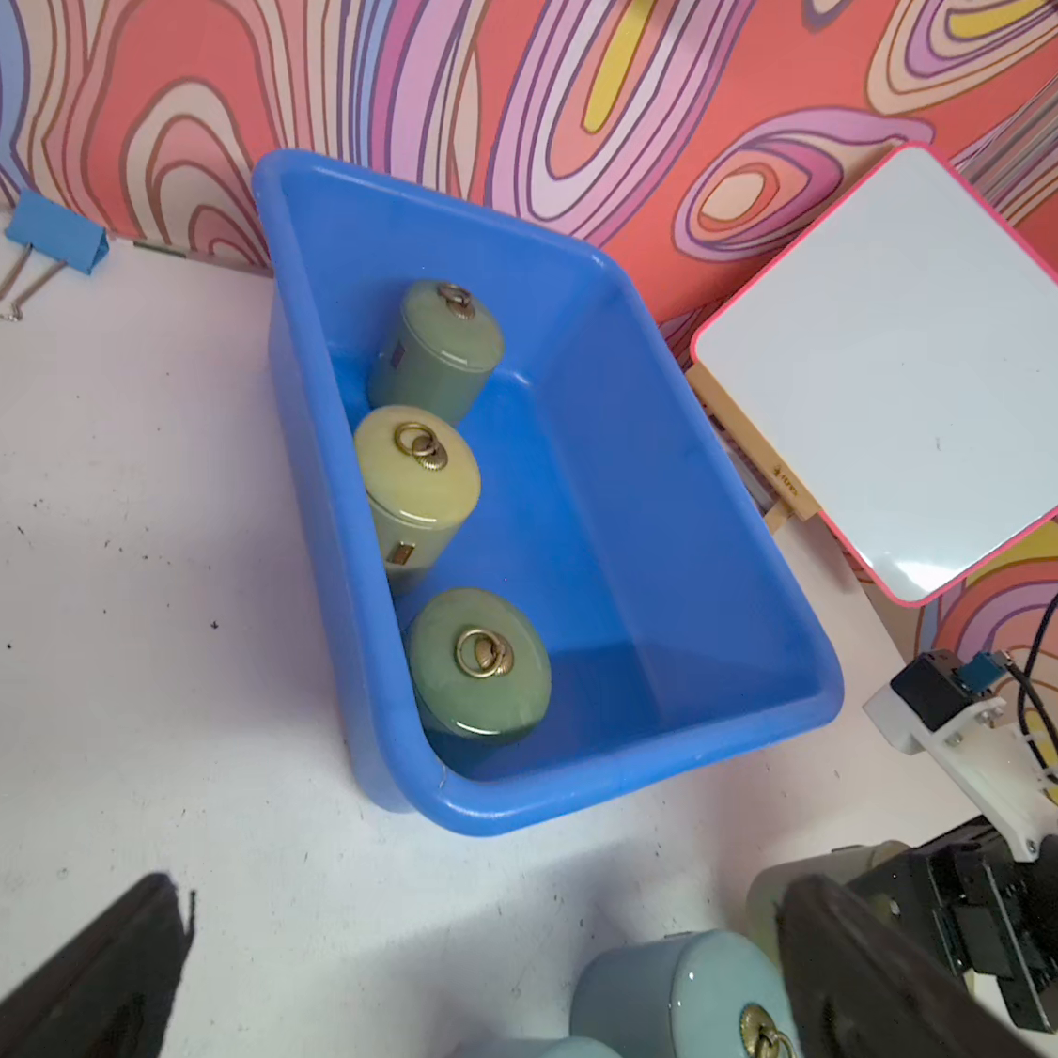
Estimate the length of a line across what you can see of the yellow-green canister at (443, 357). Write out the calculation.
Real size ≈ 7.0 cm
Opposite edges: (393, 336), (488, 377)
Size in pixels = √((488 - 393)² + (377 - 336)²) = 103 px
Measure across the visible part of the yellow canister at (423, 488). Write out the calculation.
Real size ≈ 8.2 cm
Opposite edges: (403, 406), (440, 553)
Size in pixels = √((440 - 403)² + (553 - 406)²) = 152 px
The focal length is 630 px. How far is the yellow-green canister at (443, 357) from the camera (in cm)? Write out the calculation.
Distance = focal length × real size / size in pixels = 630 × 7.0 / 103 = 42.8 cm
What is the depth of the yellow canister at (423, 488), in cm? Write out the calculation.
Distance = focal length × real size / size in pixels = 630 × 8.2 / 152 = 34.0 cm
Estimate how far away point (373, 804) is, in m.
0.343
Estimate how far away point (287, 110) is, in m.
0.459
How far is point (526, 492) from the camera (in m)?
0.527
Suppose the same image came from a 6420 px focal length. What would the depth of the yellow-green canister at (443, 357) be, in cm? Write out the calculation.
Distance = focal length × real size / size in pixels = 6420 × 7.0 / 103 = 436.3 cm
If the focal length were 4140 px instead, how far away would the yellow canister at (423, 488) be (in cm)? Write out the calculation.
Distance = focal length × real size / size in pixels = 4140 × 8.2 / 152 = 223.3 cm
